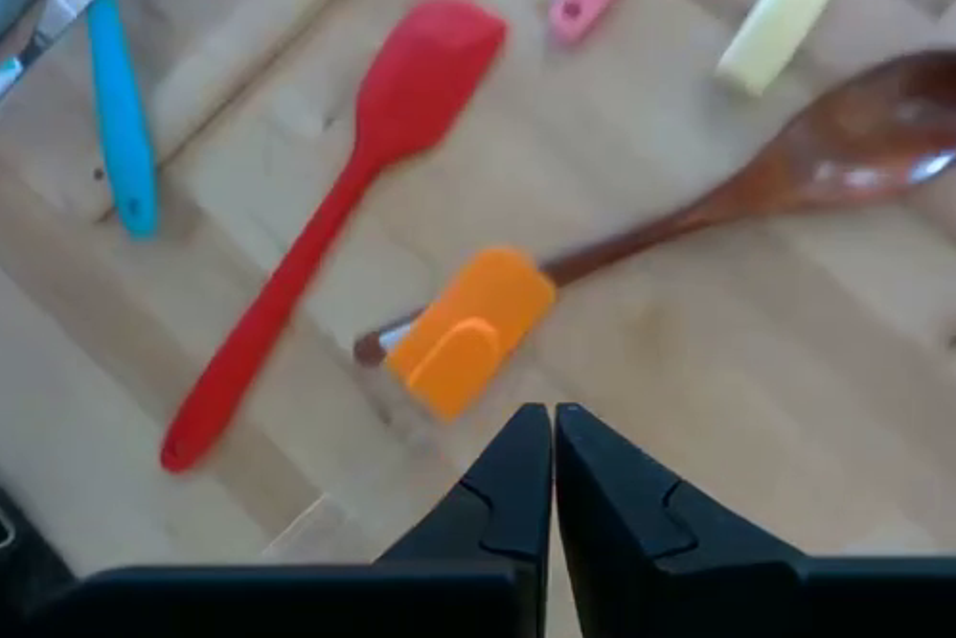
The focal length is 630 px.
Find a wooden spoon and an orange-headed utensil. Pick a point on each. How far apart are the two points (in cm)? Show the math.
Wooden spoon: pixel (794, 161), depth: about 20.5 cm
Orange-headed utensil: pixel (464, 334), depth: about 21.2 cm
Difference across the image: about 12.3 cm
Depth difference = 21.2 - 20.5 = 0.7 cm
Distance = sqrt(difference across the image^2 + depth difference^2) = sqrt(12.3^2 + 0.7^2) = 12.3 cm
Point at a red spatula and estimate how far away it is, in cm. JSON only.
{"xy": [324, 230], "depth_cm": 23.5}
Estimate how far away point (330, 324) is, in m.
0.234
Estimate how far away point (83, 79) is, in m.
0.256
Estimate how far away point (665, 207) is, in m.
0.218
